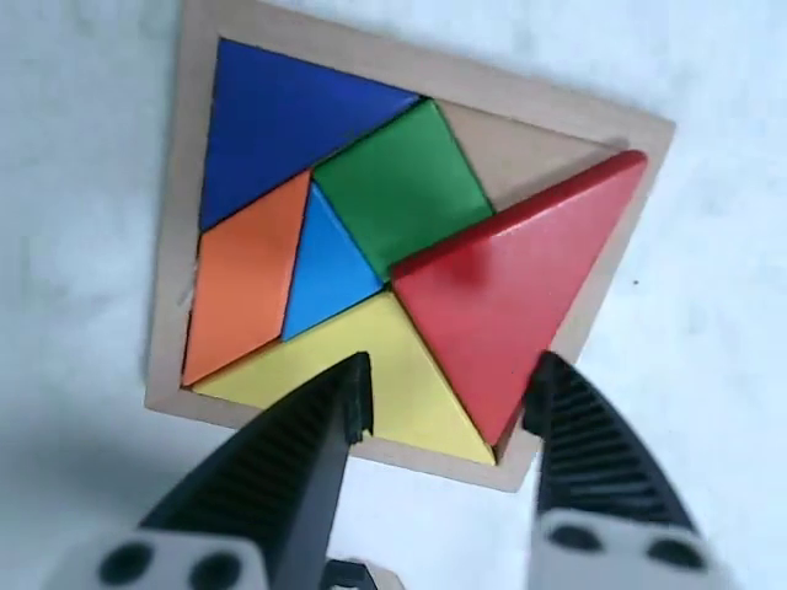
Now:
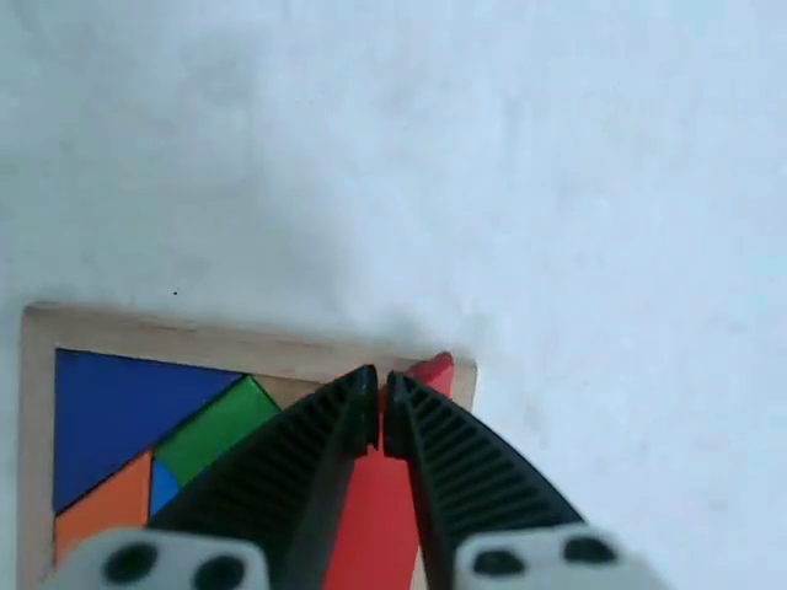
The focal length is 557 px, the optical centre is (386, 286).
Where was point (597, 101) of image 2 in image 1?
out of view
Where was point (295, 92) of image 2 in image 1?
out of view
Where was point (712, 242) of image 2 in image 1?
out of view
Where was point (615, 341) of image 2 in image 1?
out of view
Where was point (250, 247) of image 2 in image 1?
out of view
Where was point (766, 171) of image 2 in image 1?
out of view
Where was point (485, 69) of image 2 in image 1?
out of view
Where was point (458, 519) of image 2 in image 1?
on the gripper
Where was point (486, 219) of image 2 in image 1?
out of view
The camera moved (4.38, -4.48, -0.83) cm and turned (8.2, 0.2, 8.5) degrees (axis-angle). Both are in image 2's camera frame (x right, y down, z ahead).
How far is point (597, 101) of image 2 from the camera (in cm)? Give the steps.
In image 1: out of view, so can't triangulate
Depth ≈ 14.4 cm
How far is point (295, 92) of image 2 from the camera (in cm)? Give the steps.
In image 1: out of view, so can't triangulate
Depth ≈ 14.1 cm
